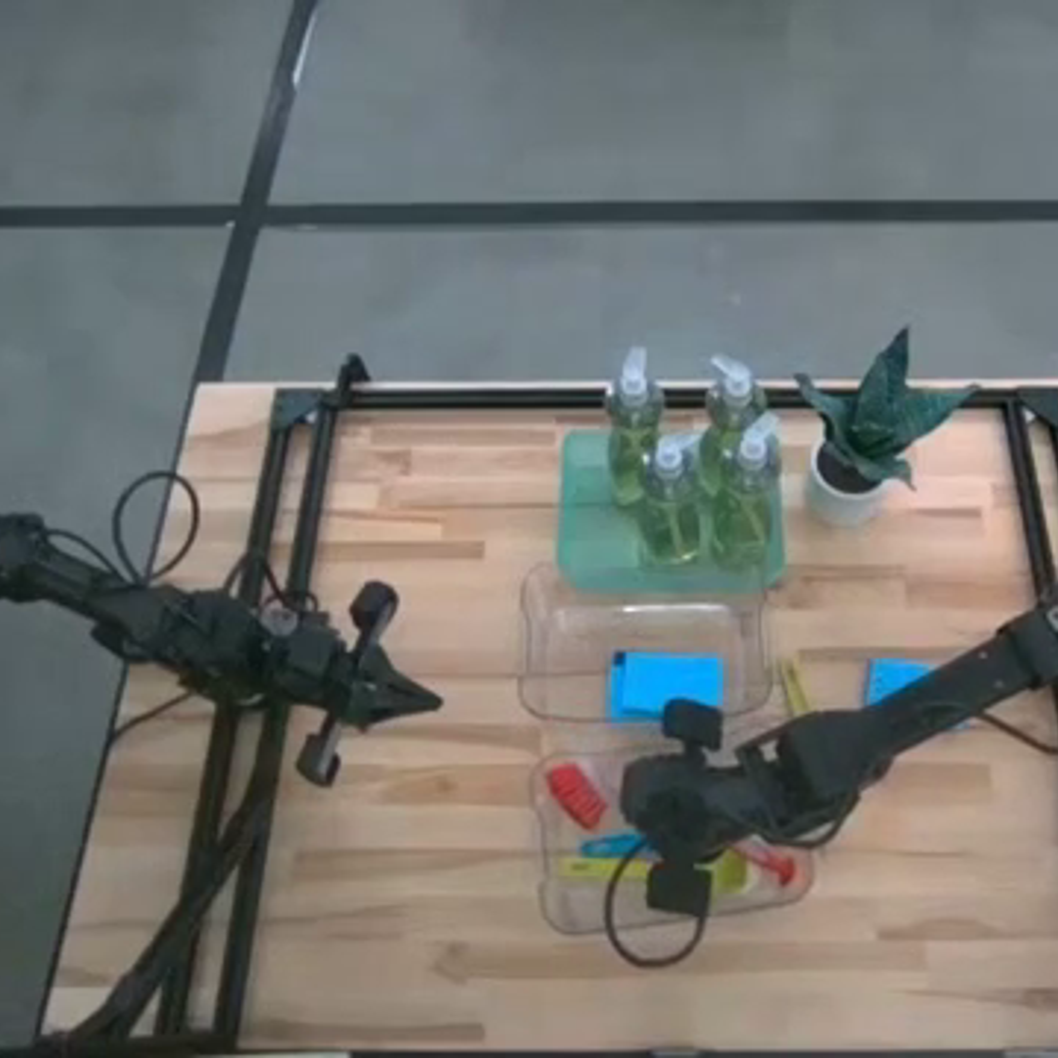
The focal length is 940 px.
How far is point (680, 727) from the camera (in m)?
0.863
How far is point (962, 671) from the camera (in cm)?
67.9
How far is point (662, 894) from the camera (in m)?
0.800
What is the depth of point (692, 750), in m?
0.871
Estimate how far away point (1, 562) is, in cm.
85.9
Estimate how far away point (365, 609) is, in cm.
86.4
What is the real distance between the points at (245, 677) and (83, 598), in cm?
17.3
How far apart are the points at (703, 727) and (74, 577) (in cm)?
60.0
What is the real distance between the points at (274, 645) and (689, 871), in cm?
42.3
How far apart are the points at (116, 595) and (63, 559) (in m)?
0.061
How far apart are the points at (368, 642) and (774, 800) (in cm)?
40.5
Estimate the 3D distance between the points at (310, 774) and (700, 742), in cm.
34.4
